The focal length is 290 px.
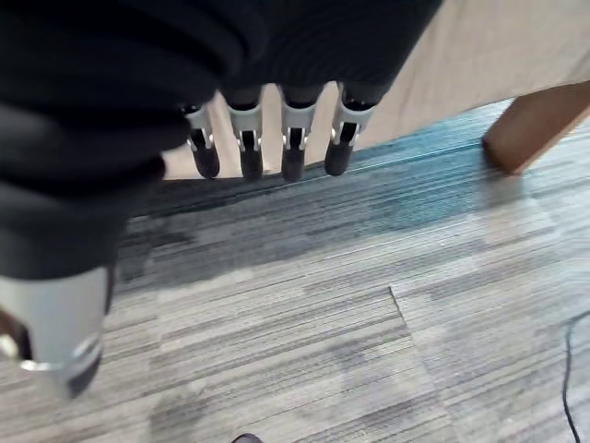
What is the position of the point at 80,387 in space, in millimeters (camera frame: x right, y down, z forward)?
(-84, 61, 117)

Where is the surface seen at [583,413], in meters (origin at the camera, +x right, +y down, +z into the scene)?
(0.530, 0.316, 0.507)

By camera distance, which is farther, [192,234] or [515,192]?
[515,192]

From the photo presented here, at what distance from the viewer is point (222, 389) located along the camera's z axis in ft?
1.62

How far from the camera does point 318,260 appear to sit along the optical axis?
2.005 ft

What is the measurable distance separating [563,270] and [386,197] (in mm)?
412

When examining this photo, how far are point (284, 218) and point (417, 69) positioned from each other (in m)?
0.38

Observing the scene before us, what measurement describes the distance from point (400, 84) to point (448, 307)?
43.8 cm

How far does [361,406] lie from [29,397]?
21.89 inches

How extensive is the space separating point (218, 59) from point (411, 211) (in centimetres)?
69.3

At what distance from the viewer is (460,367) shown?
1.752ft

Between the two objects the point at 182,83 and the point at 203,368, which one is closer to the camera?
the point at 182,83

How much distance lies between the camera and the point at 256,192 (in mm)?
677

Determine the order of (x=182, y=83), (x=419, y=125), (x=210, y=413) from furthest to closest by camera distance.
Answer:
(x=210, y=413) > (x=419, y=125) > (x=182, y=83)

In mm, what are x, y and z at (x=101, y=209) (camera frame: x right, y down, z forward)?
(-46, -7, 71)

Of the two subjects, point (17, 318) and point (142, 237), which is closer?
point (17, 318)

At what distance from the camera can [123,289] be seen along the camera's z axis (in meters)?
0.56

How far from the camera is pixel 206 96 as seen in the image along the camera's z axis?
73 millimetres

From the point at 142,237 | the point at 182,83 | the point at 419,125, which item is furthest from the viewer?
the point at 142,237

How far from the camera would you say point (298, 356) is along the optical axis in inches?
20.65

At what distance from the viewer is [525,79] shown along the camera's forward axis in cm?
42.3

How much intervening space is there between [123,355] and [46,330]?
50.8 centimetres

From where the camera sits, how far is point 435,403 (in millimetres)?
506
